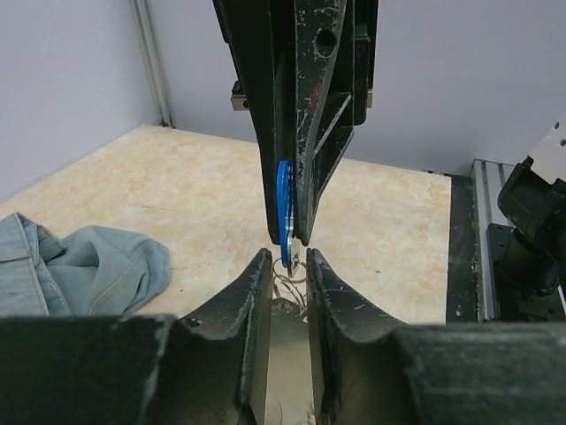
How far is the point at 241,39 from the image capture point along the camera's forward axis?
0.430ft

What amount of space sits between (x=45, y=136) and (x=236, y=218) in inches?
15.99

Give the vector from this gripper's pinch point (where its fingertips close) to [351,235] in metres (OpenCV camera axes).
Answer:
(0.093, 0.013, 0.356)

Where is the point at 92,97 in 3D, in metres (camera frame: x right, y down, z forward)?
(-0.400, -0.236, 0.702)

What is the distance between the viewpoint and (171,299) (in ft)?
1.363

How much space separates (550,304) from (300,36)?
432 mm

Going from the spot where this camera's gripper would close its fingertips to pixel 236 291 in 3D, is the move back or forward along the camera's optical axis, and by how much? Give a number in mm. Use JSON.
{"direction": "back", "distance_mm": 50}

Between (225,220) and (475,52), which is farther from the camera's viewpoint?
(475,52)

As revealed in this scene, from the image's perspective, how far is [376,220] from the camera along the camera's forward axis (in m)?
0.534

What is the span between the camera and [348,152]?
30.26 inches

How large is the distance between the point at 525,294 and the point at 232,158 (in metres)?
0.532

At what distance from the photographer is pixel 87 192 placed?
60.2cm

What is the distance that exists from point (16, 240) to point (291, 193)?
15.78 inches

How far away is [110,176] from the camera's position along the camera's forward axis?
0.646 metres

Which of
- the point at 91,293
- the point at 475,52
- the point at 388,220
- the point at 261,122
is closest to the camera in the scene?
the point at 261,122

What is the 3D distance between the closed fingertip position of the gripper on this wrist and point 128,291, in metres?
0.298

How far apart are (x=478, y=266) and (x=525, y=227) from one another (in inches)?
4.98

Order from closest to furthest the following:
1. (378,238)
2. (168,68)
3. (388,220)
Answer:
1. (378,238)
2. (388,220)
3. (168,68)

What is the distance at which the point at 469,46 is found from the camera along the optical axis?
57.3 centimetres

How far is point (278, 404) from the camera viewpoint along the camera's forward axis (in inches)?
12.52

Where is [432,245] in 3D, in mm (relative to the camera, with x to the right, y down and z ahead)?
(204, 46, 487)

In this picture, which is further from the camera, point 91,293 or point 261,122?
point 91,293

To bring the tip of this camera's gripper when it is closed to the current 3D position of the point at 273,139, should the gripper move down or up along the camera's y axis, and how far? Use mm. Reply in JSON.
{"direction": "up", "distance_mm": 49}

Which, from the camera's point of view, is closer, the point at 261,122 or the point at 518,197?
the point at 261,122

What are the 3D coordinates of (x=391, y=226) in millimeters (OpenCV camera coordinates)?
(157, 20, 522)

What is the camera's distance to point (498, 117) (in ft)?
2.030

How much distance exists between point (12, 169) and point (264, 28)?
25.89 inches
